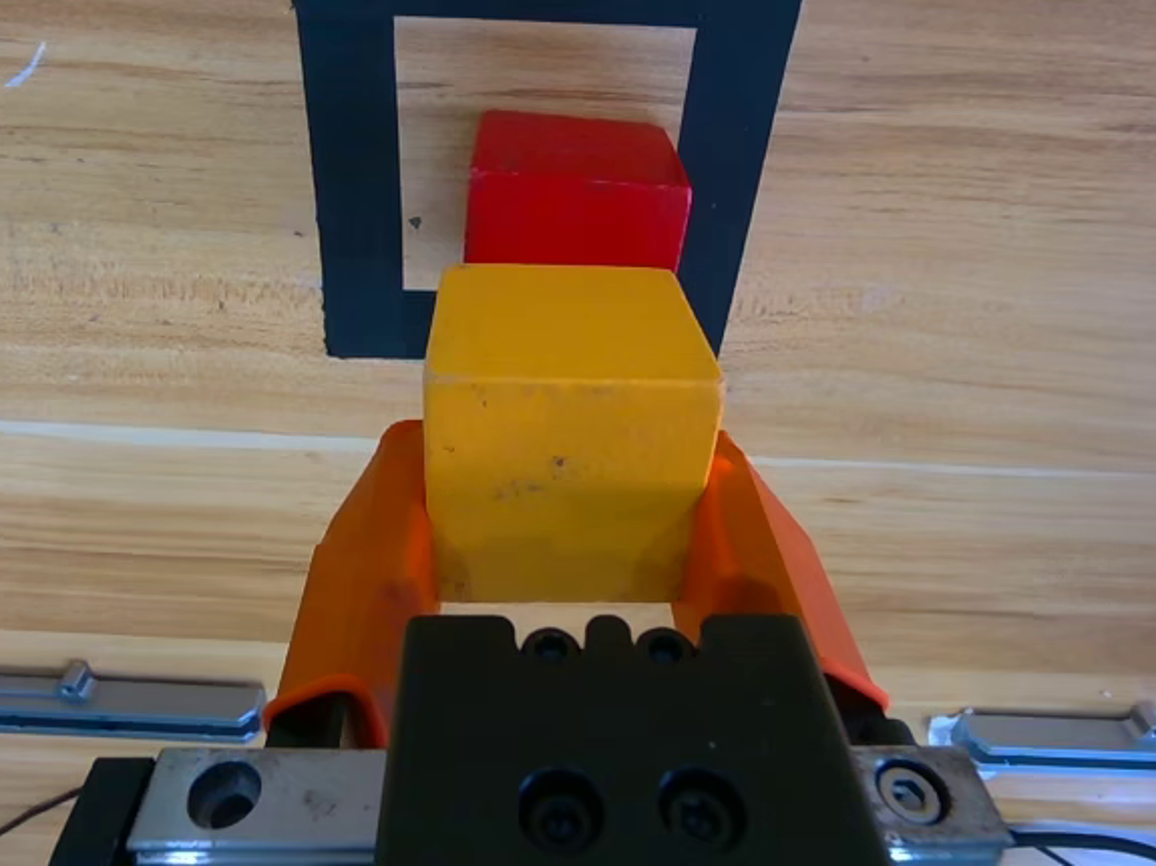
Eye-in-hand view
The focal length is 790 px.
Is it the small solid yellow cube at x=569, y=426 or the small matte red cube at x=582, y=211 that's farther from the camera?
The small matte red cube.
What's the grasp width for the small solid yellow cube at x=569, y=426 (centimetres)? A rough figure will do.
4 cm.
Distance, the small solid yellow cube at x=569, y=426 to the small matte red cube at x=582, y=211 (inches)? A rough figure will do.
2 in.
